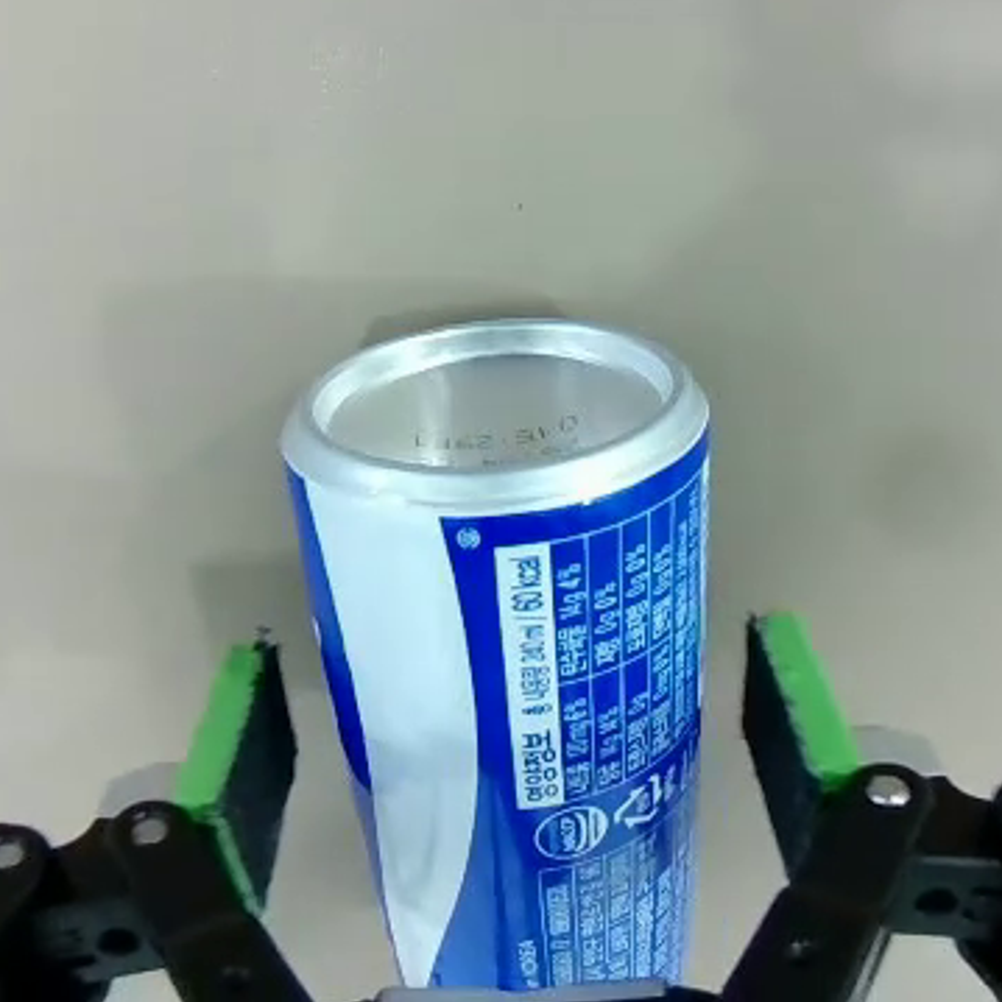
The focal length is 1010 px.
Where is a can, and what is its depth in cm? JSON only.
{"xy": [498, 478], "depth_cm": 10.2}
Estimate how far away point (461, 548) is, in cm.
10.2
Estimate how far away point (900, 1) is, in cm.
12.9
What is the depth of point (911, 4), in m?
0.129
